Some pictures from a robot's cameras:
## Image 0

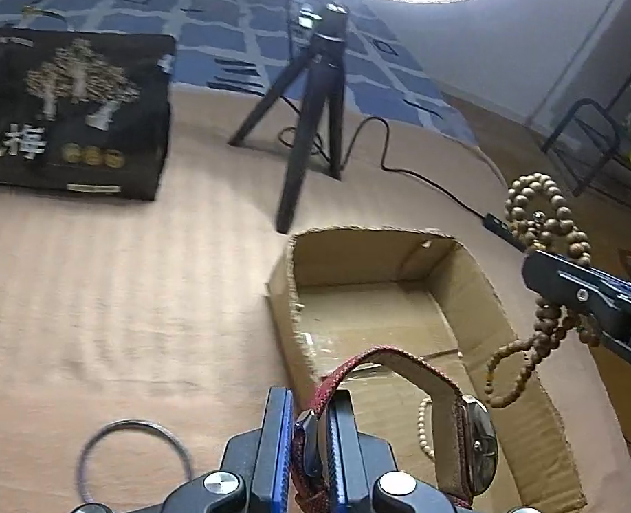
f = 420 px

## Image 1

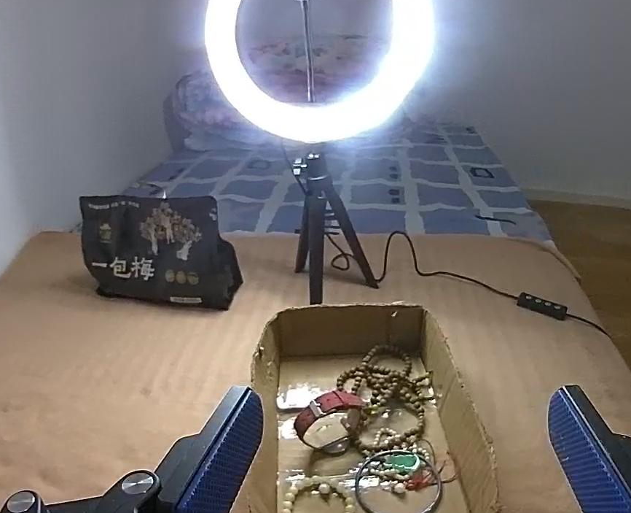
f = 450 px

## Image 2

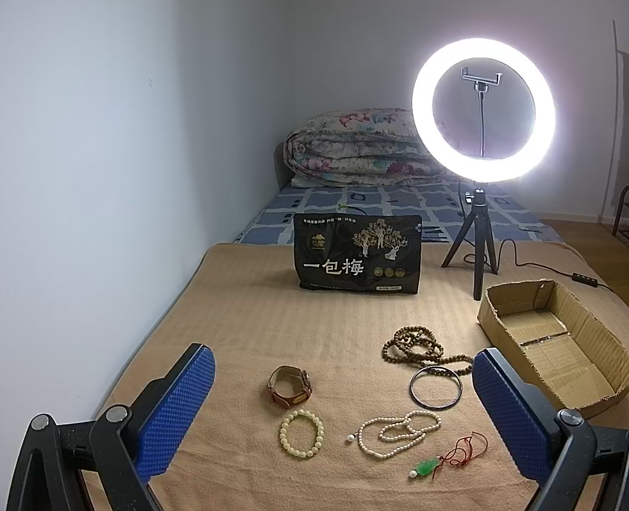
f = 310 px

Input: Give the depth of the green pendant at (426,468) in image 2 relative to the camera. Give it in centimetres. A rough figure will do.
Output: Close to 26 cm.
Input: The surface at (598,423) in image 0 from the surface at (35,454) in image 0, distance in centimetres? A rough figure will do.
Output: Roughly 52 cm.
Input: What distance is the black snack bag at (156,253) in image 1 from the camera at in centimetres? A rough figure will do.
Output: Roughly 58 cm.
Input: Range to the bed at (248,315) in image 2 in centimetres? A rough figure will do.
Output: About 54 cm.
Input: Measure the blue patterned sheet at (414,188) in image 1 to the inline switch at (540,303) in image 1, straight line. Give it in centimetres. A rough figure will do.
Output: It comes to 51 cm.
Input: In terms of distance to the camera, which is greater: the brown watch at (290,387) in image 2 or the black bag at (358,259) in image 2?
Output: That's the black bag.
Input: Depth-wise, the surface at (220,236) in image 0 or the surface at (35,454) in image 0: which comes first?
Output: That would be the surface at (35,454) in image 0.
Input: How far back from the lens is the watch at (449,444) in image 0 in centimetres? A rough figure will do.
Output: It's roughly 12 cm from the lens.
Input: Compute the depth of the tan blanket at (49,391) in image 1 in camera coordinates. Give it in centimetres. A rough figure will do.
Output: 45 cm from the camera.
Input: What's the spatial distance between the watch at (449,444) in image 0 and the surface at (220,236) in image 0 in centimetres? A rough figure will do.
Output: Looks like 28 cm.
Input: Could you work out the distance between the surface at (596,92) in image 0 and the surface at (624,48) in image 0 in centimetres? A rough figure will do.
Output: approx 32 cm
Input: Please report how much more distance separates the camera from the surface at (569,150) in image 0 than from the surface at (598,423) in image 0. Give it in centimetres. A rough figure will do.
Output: About 163 cm further away.
